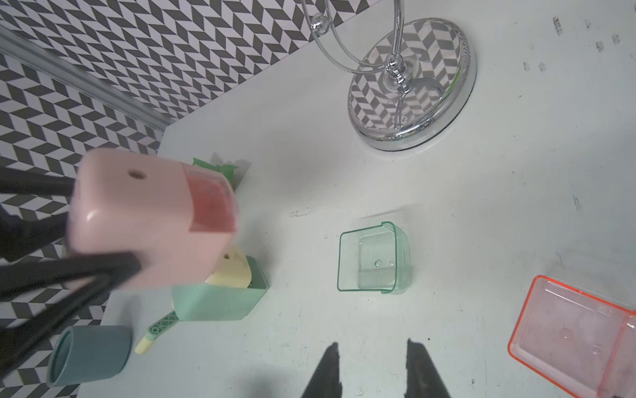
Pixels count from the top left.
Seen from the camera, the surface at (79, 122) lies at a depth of 65.1 cm.
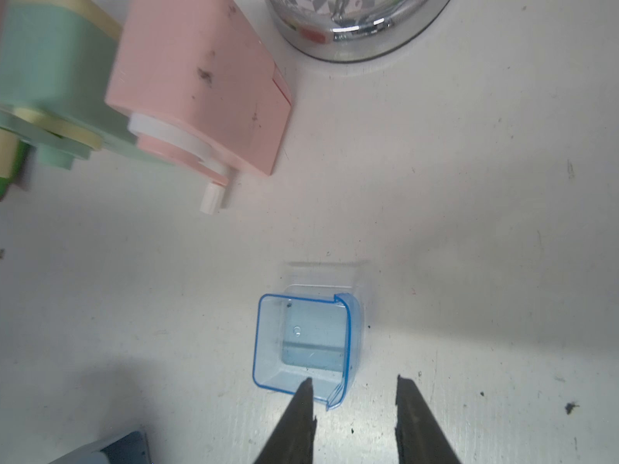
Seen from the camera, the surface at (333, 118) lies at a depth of 18.3 cm.
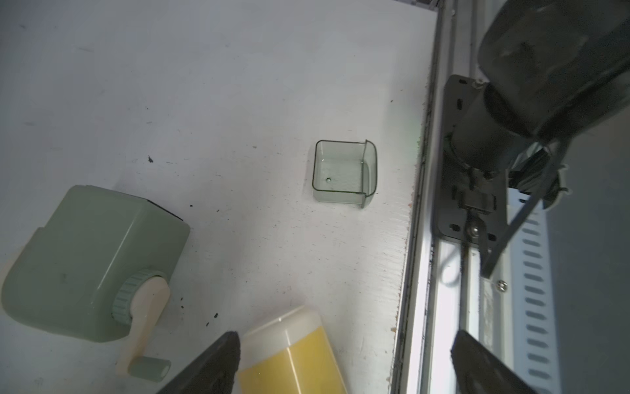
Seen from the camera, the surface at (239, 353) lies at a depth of 9.5 cm.
